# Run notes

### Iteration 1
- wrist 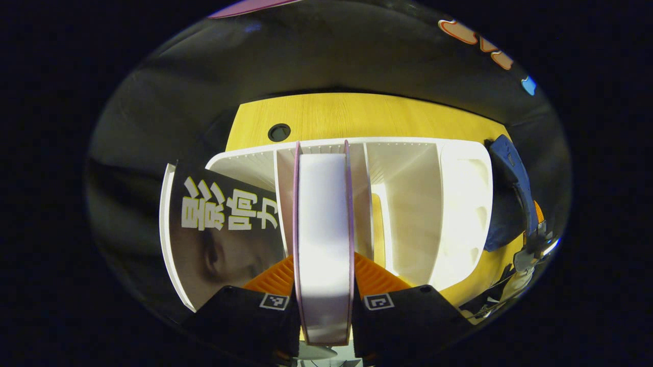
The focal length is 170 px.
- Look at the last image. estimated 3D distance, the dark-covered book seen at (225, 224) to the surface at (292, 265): 73 mm

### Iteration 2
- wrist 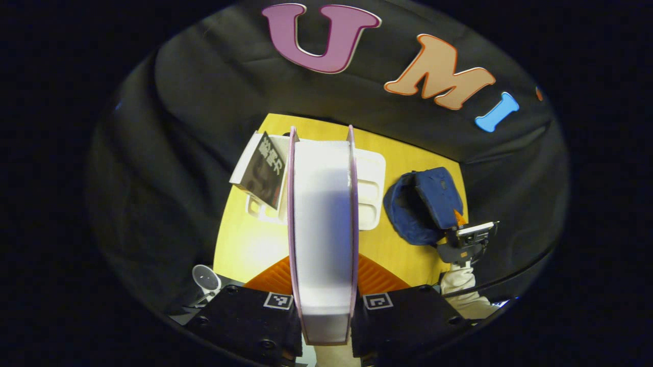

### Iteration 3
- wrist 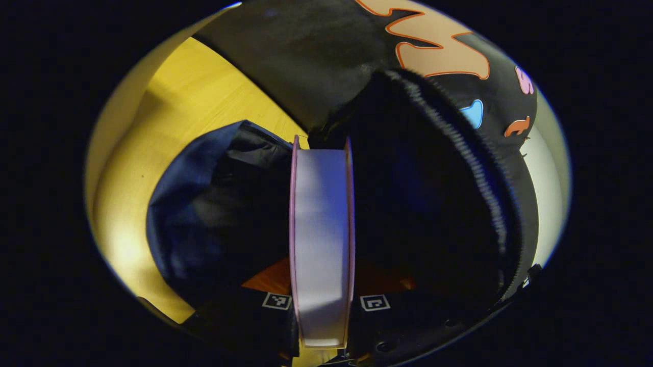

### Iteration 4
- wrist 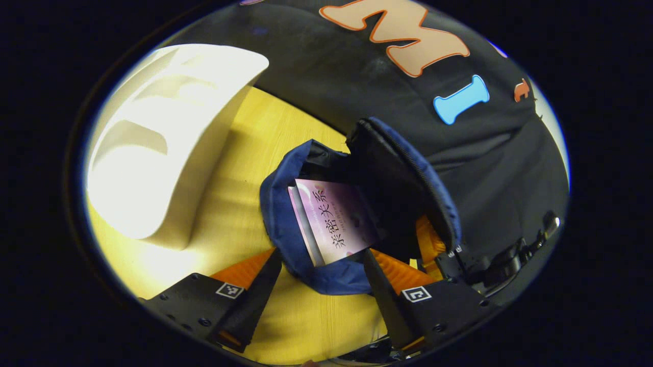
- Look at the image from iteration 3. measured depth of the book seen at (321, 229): 82 mm

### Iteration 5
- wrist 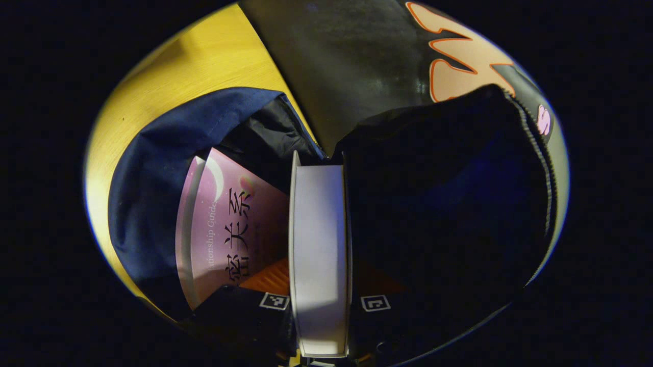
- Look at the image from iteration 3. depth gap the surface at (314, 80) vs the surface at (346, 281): 220 mm
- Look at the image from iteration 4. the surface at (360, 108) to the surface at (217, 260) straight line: 538 mm
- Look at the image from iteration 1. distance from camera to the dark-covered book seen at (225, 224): 123 mm
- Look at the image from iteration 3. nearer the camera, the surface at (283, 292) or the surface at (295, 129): The surface at (283, 292)
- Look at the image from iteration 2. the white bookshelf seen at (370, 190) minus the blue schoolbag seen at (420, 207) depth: -126 mm
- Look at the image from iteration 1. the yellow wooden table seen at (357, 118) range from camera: 366 mm
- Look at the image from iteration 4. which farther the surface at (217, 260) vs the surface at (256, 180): The surface at (256, 180)
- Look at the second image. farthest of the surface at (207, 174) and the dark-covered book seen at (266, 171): The surface at (207, 174)
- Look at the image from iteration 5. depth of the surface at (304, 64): 250 mm
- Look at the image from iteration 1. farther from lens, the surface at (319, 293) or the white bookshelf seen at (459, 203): The white bookshelf seen at (459, 203)
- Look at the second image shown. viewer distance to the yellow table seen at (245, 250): 456 mm
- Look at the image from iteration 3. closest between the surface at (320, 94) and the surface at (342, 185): The surface at (342, 185)
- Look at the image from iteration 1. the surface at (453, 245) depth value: 144 mm
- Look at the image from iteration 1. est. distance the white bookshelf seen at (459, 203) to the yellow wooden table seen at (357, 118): 318 mm
